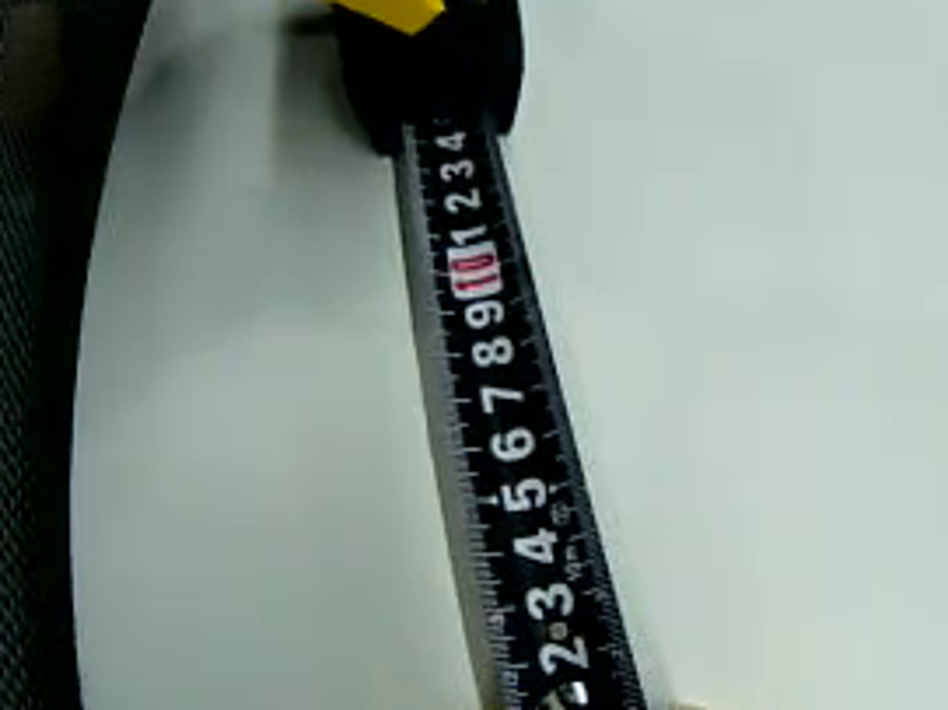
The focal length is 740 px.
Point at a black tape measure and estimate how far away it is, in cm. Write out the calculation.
Location: (519, 505)
Edges: (438, 470), (570, 436)
Size in the image = √((570 - 438)² + (470 - 436)²) = 136 px
Real size ≈ 2.6 cm
Distance = focal length × real size / size in the image = 740 × 2.6 / 136 = 14.1 cm
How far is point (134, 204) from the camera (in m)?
0.180
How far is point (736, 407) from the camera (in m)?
0.152
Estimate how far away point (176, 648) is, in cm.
13.1
